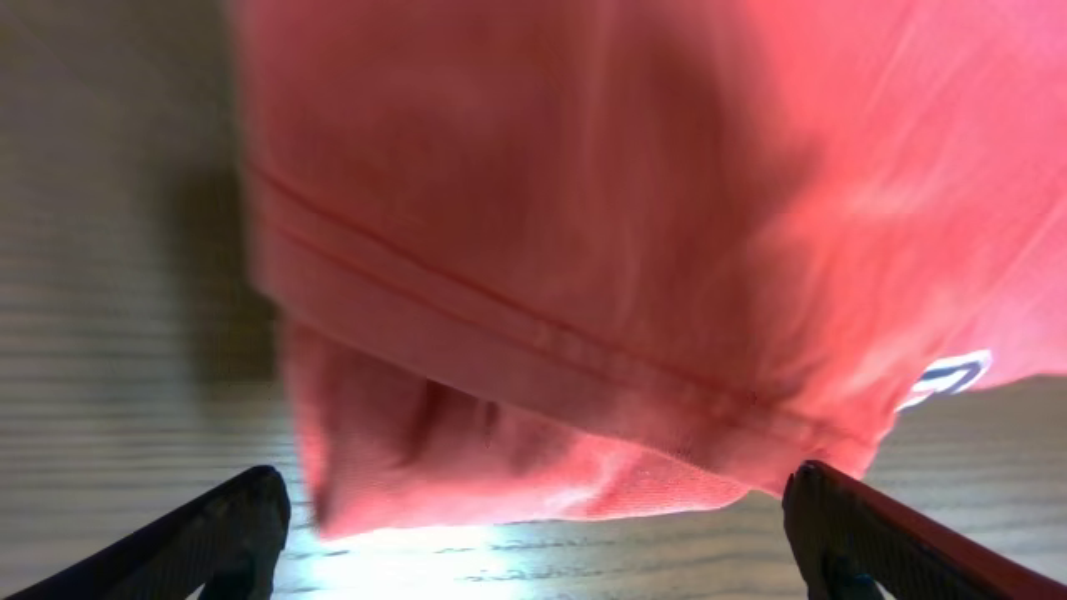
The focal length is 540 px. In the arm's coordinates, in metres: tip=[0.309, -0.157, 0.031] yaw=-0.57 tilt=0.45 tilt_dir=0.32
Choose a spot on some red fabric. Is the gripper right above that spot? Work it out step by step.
Red fabric: pixel (646, 222)
Where the gripper would land: (494, 432)
Error right in the image ≈ 0.039 m
Error up in the image ≈ 0.049 m
Image right, in the arm's axes = (cos(yaw), sin(yaw)) = (cos(-0.57), sin(-0.57)) = (0.842, -0.540)
Image up, in the arm's axes = (-sin(yaw), cos(yaw)) = (0.540, 0.842)
Move = error right × image right + error up × image up = 0.039 × (0.842, -0.540) + 0.049 × (0.540, 0.842) = (0.059, 0.020) m
New position = tip + move = (0.309, -0.157) + (0.059, 0.020) = (0.368, -0.137) m
Distance to move = √(0.059² + 0.020²) = 0.062 m
Lined up (within 0.02 m)? 0.062 ≥ 0.02, so no
